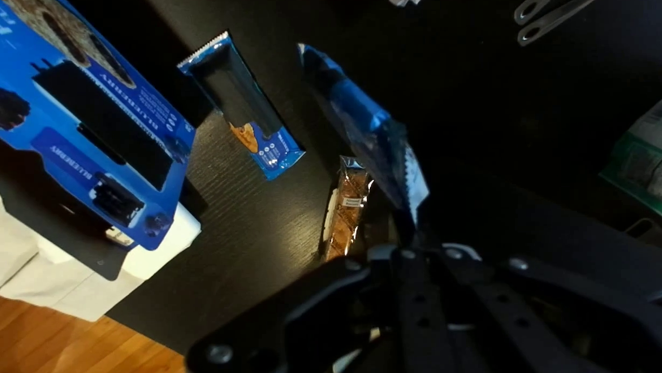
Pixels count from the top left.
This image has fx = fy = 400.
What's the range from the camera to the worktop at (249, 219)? roughly 44.0 centimeters
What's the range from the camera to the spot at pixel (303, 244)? roughly 47.5 centimeters
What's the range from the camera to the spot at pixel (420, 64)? roughly 39.6 centimeters
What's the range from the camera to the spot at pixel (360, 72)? roughly 38.5 centimeters
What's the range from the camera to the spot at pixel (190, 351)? roughly 8.7 centimeters
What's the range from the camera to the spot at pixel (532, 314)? roughly 9.0 centimeters
